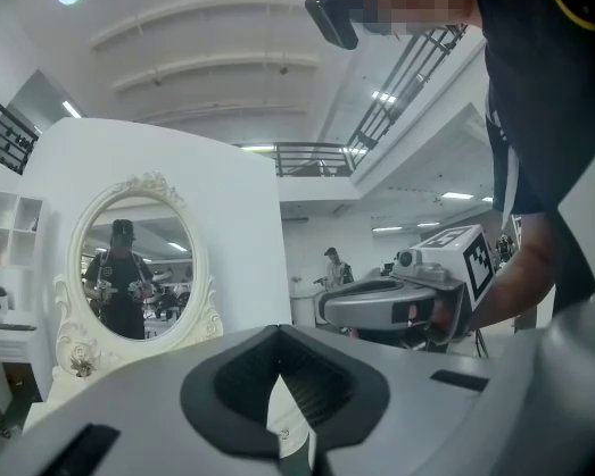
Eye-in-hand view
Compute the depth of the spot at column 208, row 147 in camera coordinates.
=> The camera is 115 centimetres from the spot at column 208, row 147.
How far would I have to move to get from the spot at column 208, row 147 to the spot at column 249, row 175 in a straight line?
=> That's roughly 43 centimetres.
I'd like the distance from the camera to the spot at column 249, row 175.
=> Close to 118 centimetres.
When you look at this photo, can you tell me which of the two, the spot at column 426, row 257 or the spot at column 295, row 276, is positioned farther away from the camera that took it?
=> The farther one is the spot at column 295, row 276.
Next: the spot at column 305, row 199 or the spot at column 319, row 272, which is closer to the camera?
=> Should be the spot at column 305, row 199.
